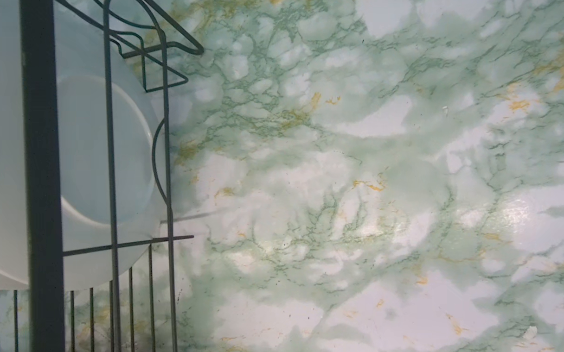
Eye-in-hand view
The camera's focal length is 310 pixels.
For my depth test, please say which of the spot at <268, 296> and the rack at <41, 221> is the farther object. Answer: The spot at <268, 296>.
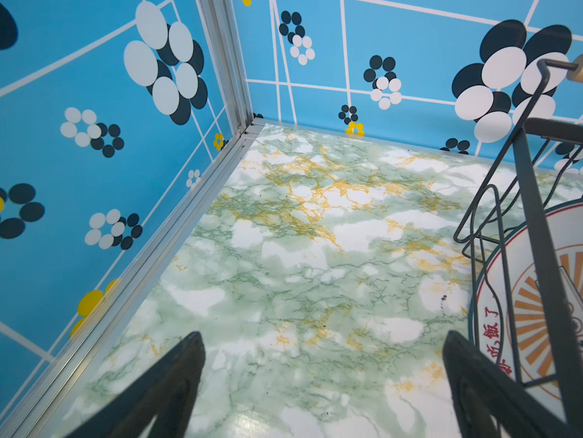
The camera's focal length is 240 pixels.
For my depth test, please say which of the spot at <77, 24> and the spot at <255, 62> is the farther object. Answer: The spot at <255, 62>.
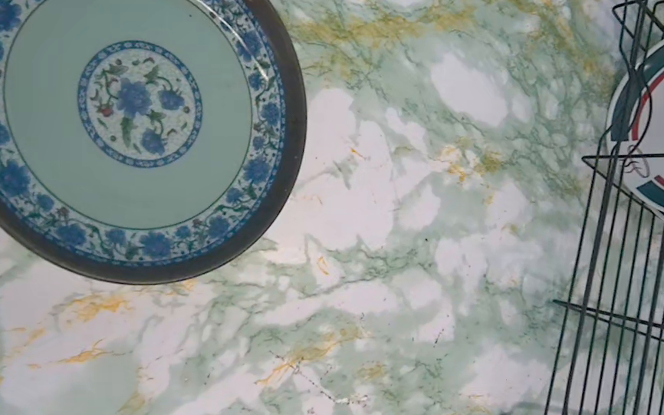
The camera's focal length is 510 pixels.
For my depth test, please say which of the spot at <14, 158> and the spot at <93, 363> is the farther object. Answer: The spot at <93, 363>.
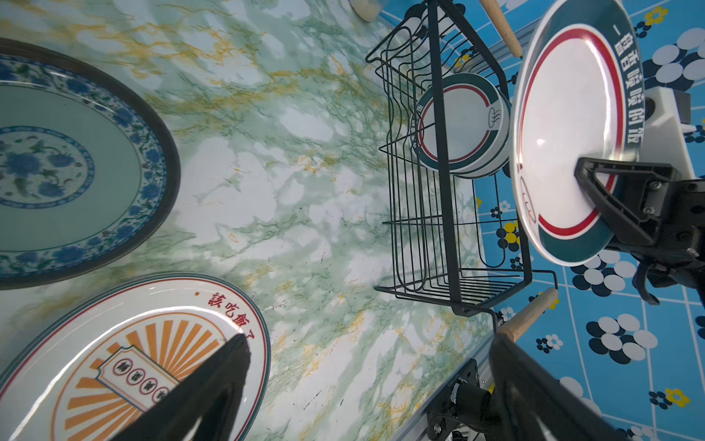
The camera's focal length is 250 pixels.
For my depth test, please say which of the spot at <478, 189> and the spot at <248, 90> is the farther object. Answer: The spot at <478, 189>.
